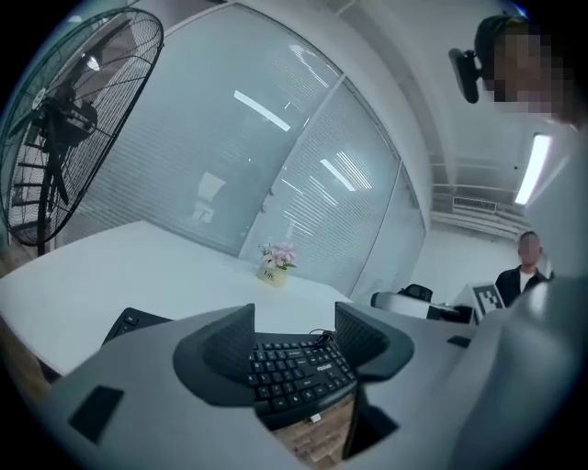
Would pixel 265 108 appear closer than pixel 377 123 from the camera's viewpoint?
Yes

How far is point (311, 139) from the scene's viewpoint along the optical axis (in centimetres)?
70.9

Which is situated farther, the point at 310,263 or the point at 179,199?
the point at 310,263

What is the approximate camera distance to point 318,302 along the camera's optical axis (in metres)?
0.55

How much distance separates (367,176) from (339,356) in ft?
3.84

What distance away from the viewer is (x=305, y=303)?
18.97 inches

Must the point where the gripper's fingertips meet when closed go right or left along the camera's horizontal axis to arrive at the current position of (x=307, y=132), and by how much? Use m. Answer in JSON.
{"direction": "right", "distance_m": 0.060}

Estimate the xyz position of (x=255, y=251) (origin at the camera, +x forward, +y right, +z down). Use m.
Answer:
(0.686, -0.201, 0.089)

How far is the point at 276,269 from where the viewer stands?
516 millimetres

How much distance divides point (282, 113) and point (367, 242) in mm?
1162

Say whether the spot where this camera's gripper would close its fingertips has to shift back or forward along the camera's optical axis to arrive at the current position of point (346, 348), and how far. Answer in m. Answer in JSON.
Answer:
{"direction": "back", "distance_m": 0.037}

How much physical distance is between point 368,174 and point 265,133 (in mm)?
865

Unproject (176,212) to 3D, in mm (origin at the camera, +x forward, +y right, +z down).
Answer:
(476, -502, -94)

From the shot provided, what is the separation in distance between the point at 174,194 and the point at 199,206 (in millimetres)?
124

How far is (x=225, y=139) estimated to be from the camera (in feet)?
1.66

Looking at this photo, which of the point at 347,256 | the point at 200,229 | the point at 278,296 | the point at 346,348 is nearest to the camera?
the point at 346,348

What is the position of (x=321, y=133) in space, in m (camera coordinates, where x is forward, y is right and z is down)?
(0.730, 0.158, -0.623)

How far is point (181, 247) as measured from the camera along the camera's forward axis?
1.393 feet

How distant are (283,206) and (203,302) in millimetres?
568

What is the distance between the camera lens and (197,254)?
1.458ft

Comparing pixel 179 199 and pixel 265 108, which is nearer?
pixel 179 199

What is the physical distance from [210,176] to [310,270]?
0.78 meters

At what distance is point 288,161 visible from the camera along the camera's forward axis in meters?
0.67

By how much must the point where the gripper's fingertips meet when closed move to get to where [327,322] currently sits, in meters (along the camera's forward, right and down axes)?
(0.281, 0.095, 0.228)

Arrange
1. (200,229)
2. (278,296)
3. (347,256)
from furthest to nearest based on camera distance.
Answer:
(347,256) > (200,229) > (278,296)

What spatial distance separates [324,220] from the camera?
86.5 cm

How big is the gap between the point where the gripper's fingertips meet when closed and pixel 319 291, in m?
0.68
